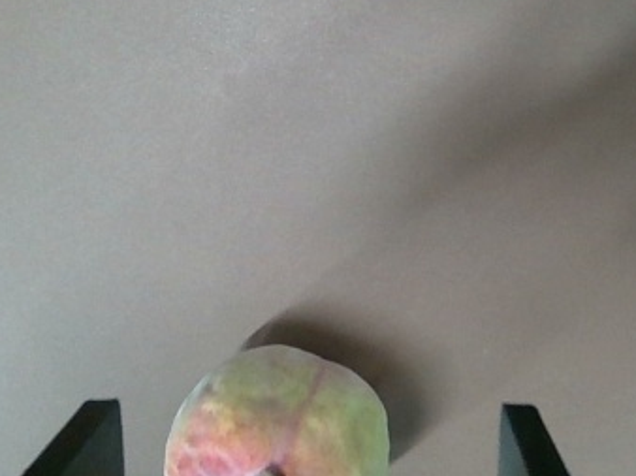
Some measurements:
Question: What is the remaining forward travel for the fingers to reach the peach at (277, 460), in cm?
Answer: 5.2

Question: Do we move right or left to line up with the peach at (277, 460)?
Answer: left

